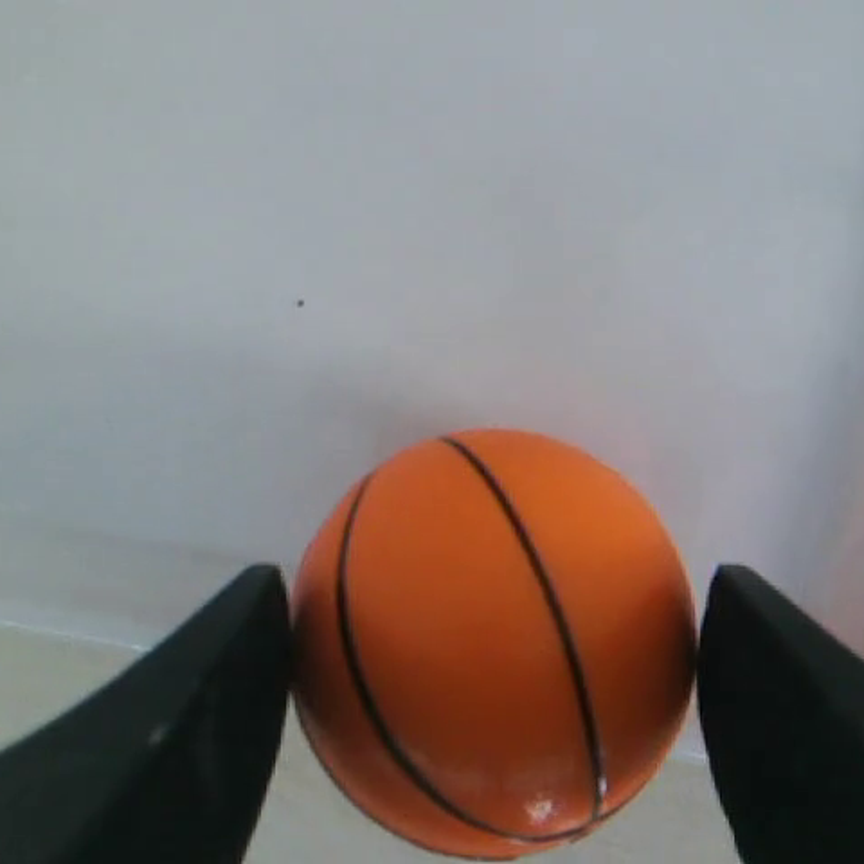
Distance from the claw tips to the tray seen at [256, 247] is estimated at 7.9 centimeters.
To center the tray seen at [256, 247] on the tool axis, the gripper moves 4.2 centimeters to the left and 4.2 centimeters up.
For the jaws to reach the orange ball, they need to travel 0.0 centimeters to the left, 1.2 centimeters up and 1.3 centimeters back.
